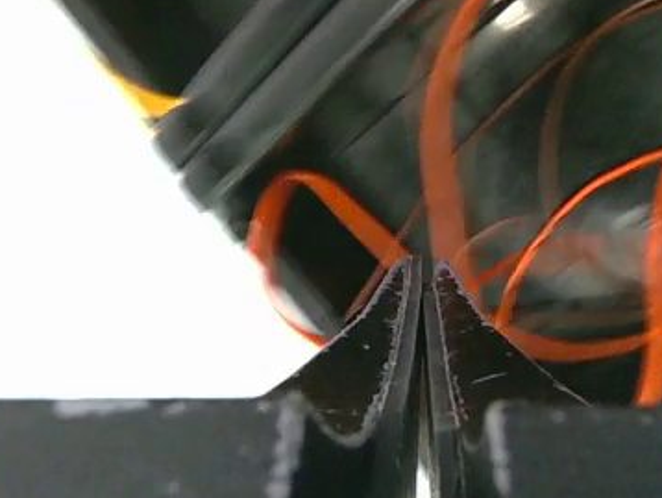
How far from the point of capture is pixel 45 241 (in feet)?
1.03

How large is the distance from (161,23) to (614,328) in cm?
15.7

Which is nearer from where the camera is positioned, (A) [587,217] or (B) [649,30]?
(B) [649,30]

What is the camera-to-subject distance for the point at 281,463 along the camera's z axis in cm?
3.4

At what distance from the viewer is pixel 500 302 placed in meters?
0.21

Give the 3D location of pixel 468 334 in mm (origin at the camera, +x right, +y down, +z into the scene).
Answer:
(19, 12, 101)

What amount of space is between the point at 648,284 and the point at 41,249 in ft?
0.80

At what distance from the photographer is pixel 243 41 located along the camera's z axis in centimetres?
14.1

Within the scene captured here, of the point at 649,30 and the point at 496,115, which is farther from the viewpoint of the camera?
the point at 496,115

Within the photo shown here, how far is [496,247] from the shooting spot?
208 millimetres

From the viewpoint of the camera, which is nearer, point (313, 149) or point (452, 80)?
point (452, 80)

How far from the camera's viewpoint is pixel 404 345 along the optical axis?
9.7 cm

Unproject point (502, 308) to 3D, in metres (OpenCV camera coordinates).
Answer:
(0.051, 0.018, 0.214)

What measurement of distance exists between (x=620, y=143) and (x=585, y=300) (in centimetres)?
4.7

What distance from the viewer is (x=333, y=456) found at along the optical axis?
0.141 feet

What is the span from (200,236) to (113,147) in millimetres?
47

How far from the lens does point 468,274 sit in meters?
0.22

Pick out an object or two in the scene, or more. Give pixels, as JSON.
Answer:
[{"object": "orange-red cable", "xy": [659, 280]}]
